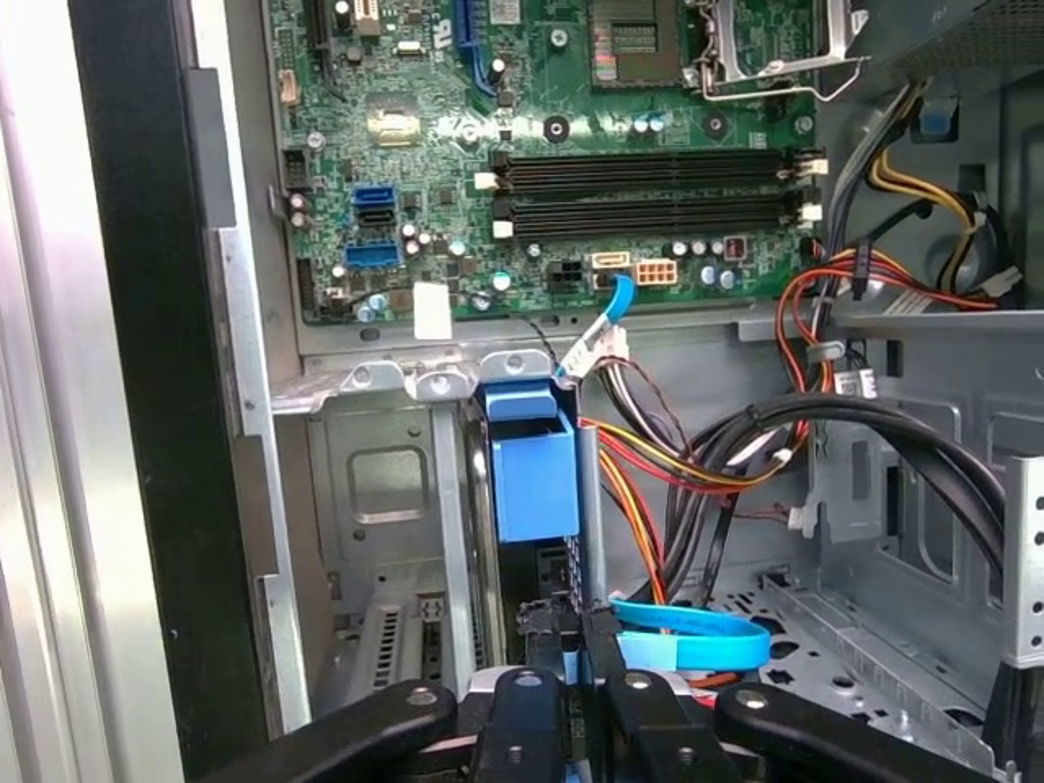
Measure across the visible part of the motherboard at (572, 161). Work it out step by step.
True span ≈ 24.2 cm
Edges: (283, 161), (821, 161)
Span in pixels = 821 − 283 = 538 px
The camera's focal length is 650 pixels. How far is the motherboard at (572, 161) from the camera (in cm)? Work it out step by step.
Depth = focal length × true span / span in pixels = 650 × 24.2 / 538 = 29.2 cm
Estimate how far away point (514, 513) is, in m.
0.164
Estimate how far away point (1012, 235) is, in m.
0.332
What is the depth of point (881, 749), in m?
0.089
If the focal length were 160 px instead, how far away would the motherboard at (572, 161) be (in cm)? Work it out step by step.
Depth = focal length × true span / span in pixels = 160 × 24.2 / 538 = 7.2 cm
